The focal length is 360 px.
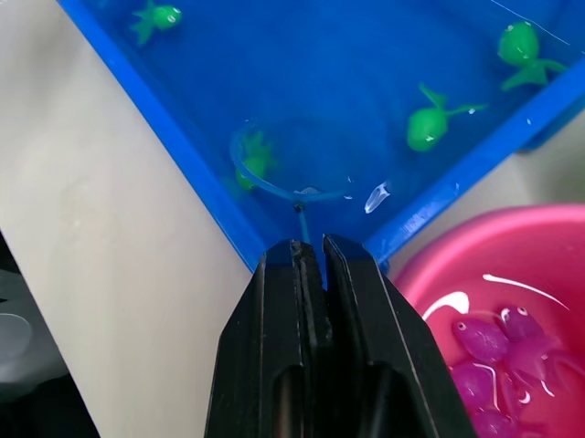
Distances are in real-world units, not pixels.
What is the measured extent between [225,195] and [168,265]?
0.10m

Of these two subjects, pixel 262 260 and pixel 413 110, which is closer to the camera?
pixel 262 260

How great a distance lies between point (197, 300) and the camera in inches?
8.26

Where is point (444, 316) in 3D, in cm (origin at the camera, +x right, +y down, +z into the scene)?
(6.9, 4.6, 16.3)

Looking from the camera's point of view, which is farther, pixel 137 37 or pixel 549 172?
pixel 137 37

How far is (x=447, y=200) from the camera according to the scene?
130mm

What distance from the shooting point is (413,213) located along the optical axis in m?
0.13

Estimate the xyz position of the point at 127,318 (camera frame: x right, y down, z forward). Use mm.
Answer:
(-102, 63, 220)

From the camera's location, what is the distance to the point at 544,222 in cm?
12.1

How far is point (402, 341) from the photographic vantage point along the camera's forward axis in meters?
0.06

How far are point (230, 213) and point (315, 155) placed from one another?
0.08m

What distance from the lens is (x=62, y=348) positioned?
22.2cm

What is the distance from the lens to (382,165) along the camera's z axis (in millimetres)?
195

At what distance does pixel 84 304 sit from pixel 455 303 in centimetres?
22.0

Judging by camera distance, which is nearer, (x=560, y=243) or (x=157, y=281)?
(x=560, y=243)

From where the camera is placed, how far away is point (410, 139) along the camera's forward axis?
18.8 centimetres

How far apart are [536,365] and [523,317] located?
0.80 inches
